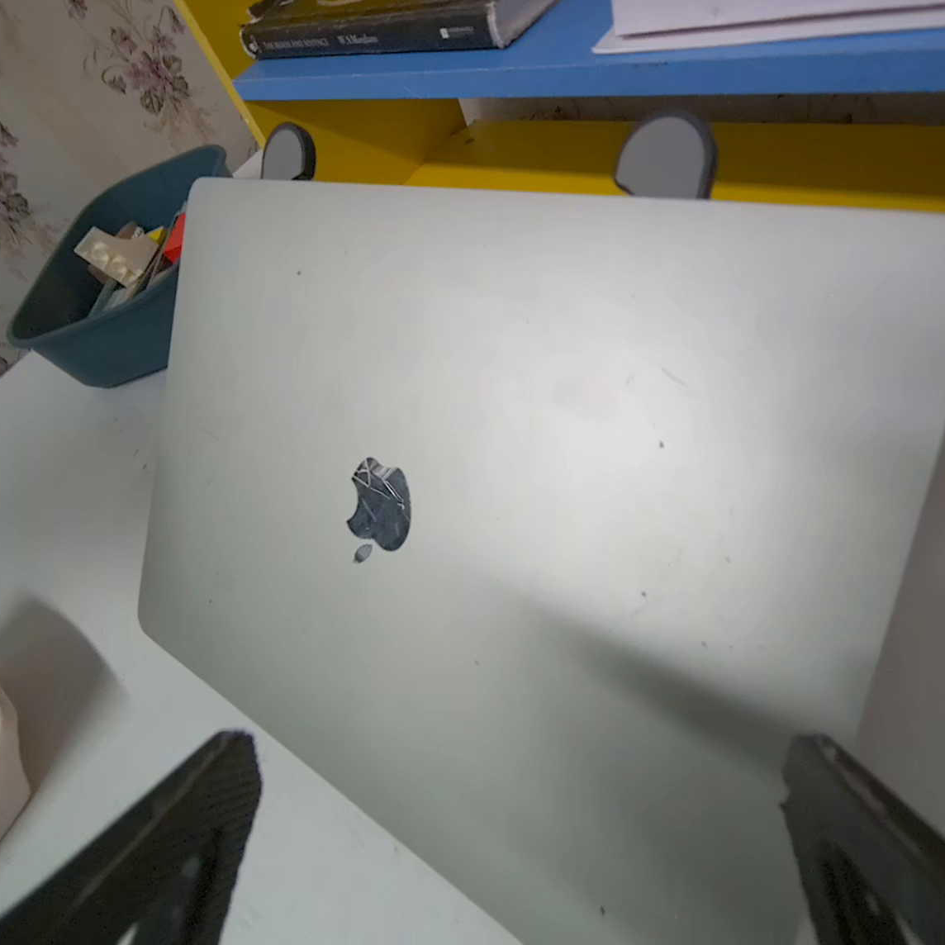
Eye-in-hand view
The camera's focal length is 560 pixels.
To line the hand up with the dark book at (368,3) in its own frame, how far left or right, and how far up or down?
left 8.2 centimetres; up 15.5 centimetres

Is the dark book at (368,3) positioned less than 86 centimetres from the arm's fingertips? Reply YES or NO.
YES

